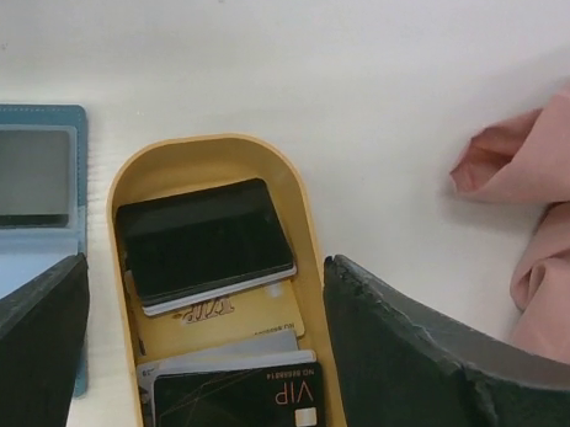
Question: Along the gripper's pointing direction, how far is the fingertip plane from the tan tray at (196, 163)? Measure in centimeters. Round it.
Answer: About 12 cm.

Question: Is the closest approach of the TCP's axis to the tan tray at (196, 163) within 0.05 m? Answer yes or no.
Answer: No.

